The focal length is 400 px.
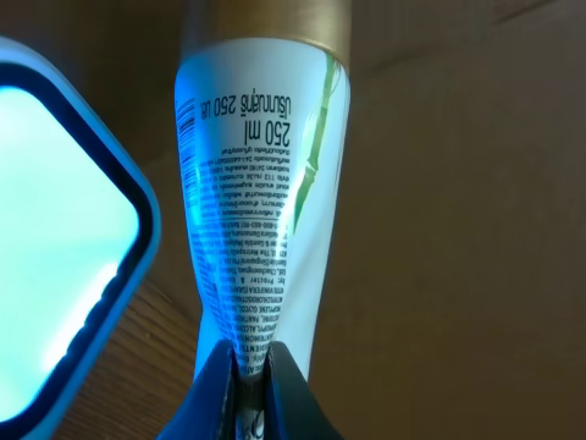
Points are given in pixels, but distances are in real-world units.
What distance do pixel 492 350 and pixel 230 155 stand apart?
13.93 inches

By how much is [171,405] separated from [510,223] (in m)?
0.242

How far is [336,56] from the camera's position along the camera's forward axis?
0.343 feet

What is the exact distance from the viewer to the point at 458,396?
42.9 centimetres

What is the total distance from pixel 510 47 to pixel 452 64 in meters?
0.023

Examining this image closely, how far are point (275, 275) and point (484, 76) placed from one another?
0.496 feet

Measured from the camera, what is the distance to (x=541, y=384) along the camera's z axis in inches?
15.83

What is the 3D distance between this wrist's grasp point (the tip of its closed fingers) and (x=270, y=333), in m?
0.012

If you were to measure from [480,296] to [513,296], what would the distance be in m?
0.023

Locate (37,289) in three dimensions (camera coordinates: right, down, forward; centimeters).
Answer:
(-7.0, 1.9, 10.1)

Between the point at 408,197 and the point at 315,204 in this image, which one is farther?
the point at 408,197

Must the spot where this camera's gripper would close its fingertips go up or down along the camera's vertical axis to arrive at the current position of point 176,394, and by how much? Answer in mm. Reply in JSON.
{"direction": "down", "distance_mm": 83}

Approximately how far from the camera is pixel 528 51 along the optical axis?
0.178 metres

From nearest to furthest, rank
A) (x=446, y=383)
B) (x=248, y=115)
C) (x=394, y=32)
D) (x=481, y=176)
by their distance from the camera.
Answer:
(x=248, y=115) < (x=394, y=32) < (x=481, y=176) < (x=446, y=383)

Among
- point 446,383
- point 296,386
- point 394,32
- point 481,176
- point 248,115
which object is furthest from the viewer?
point 446,383

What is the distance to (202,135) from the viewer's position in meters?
0.097

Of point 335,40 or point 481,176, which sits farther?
point 481,176

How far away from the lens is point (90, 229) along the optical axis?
0.116m

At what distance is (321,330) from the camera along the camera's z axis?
34.2 centimetres

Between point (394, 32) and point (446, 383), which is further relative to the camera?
point (446, 383)

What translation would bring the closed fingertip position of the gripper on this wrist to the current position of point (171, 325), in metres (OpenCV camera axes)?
(-0.076, 0.041, 0.180)

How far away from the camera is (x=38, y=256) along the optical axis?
101mm

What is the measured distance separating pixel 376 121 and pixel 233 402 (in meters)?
0.158

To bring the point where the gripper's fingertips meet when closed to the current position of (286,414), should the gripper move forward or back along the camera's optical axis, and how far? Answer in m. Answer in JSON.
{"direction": "back", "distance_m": 0.033}

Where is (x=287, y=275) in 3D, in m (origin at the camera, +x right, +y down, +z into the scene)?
(-0.002, 0.013, 0.093)

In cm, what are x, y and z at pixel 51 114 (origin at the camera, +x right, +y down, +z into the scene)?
(-6.9, -3.0, 10.6)

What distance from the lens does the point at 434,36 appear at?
172mm
